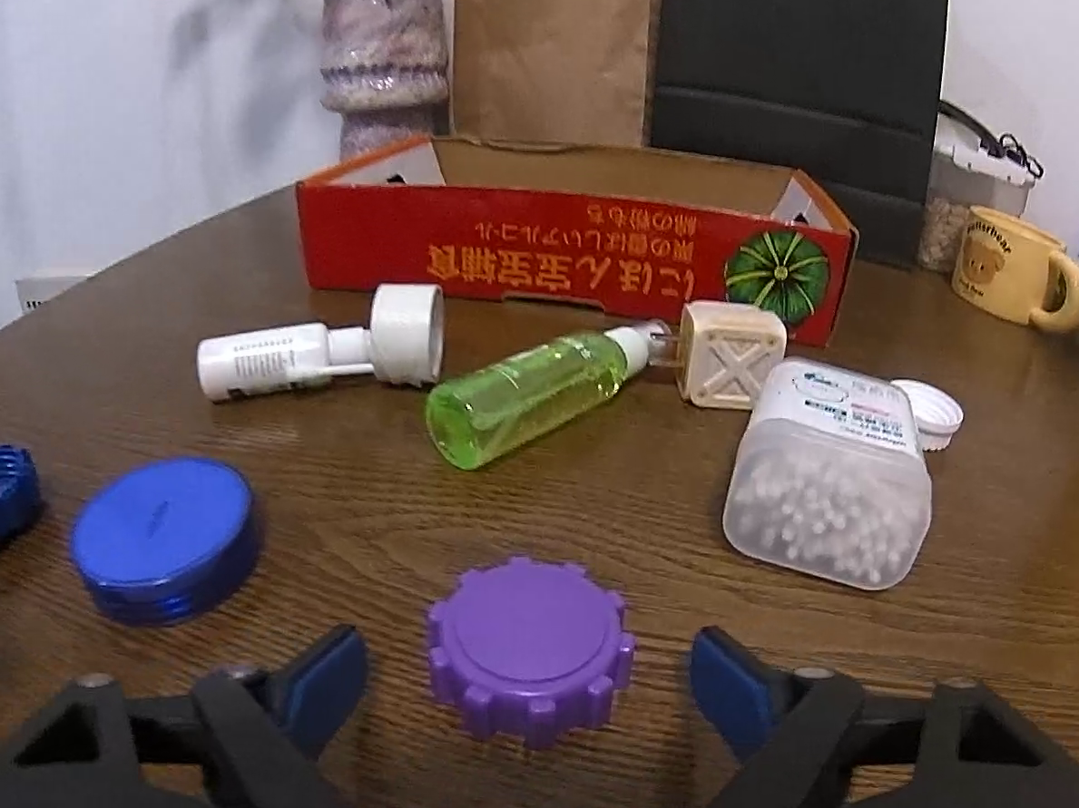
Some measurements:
(1) The small white lid at (935, 413) is the destination. Which way should the flat blue lid at (168, 540) be pushed: left or right?
Solution: Right
(2) Would carrying the purple toothed cap at (531, 663) to the cream cube at (730, 355) move it farther from the camera or closer to the camera?
Solution: Farther
(3) in the photo, does the white spray bottle at (268, 364) have to go down or up to get to the cotton-swab box at (830, 486)?
Solution: Down
(4) In camera-relative terms, what left/right, up/down and forward/back movement carries the flat blue lid at (168, 540) to the position of the purple toothed cap at (531, 663)? Round it.
Solution: Right 11 cm, down 2 cm, back 3 cm
(5) Thinking about the small white lid at (935, 413), would the flat blue lid at (168, 540) need to go farther away from the camera or closer to the camera to end up in the same spot?
Solution: Farther
(6) If the small white lid at (935, 413) were picked up and set down at the green bottle at (531, 400), which way would it have moved across the image: left or right?
Solution: Left
(7) Horizontally in the photo, is the path from the flat blue lid at (168, 540) to the cotton-swab box at (830, 486) to the right or to the left?
Solution: Right
(8) If a person carried the flat blue lid at (168, 540) to the white spray bottle at (268, 364), would they be moving it farther from the camera or closer to the camera?
Solution: Farther
